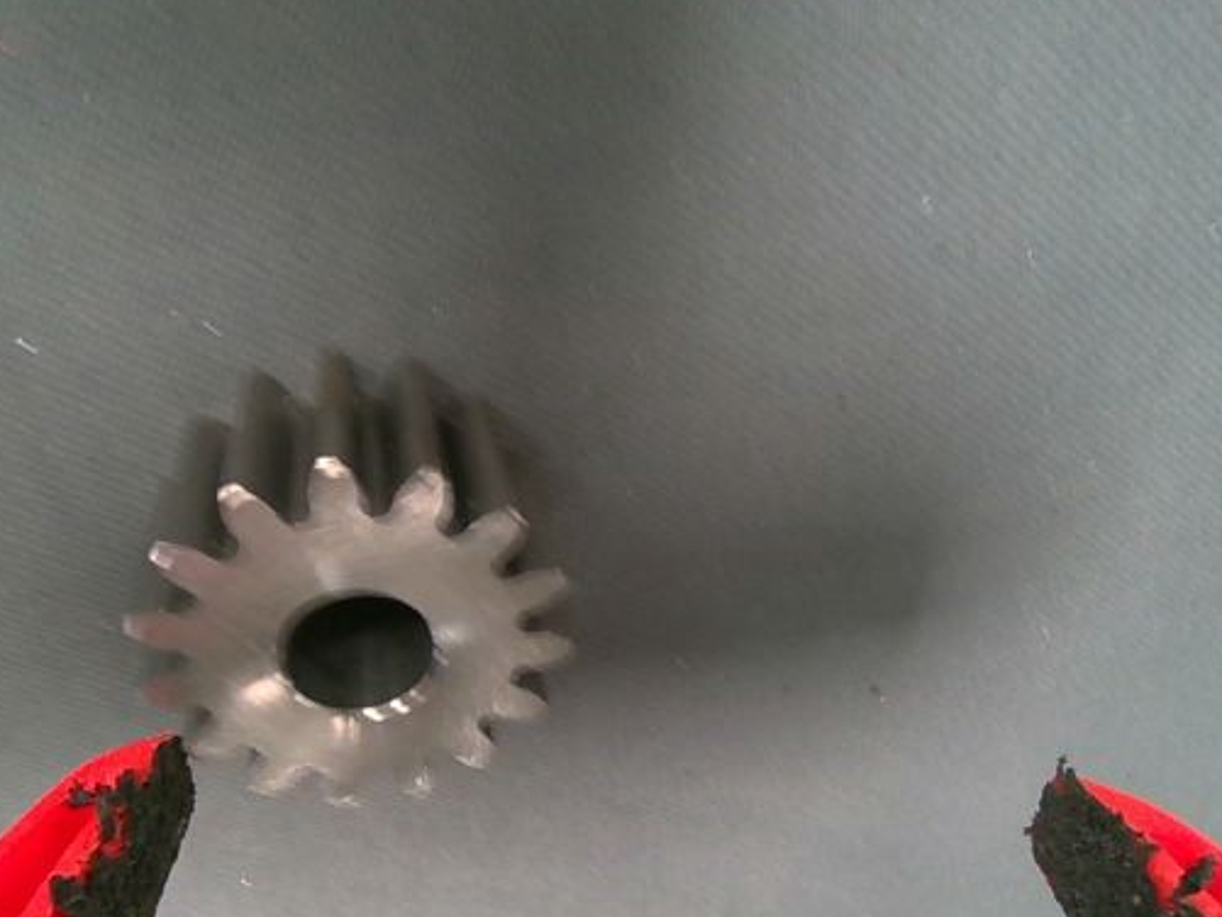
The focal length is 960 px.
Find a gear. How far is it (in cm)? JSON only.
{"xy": [354, 637], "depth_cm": 9.9}
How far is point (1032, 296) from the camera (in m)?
0.111
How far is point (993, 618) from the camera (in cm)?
14.1
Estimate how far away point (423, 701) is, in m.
0.097
